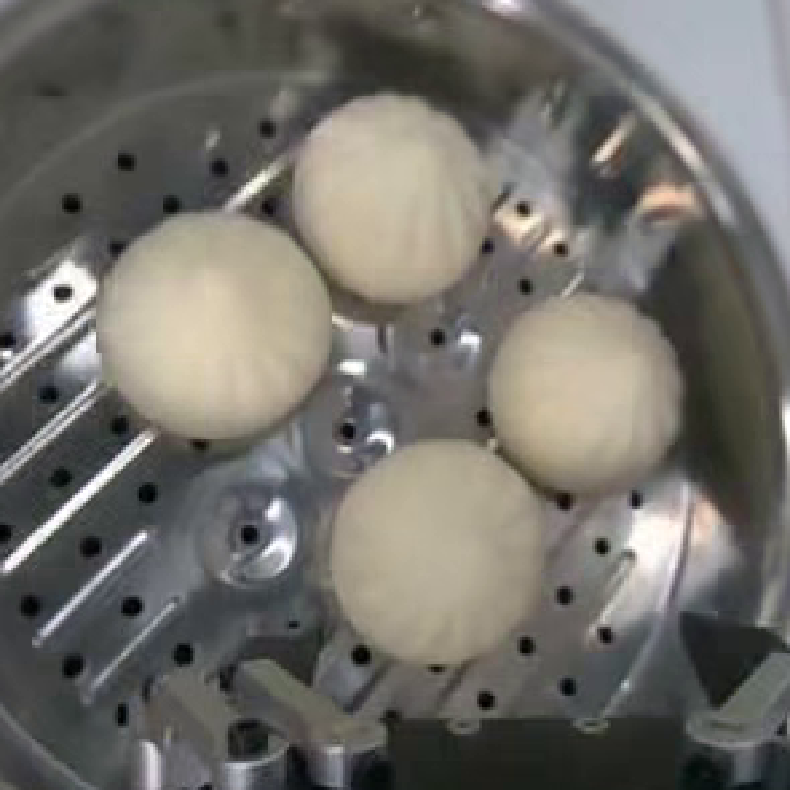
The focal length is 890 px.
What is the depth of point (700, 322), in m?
0.324
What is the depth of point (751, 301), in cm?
30.9
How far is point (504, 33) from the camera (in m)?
0.311
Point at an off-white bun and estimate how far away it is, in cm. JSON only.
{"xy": [212, 303], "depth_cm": 26.8}
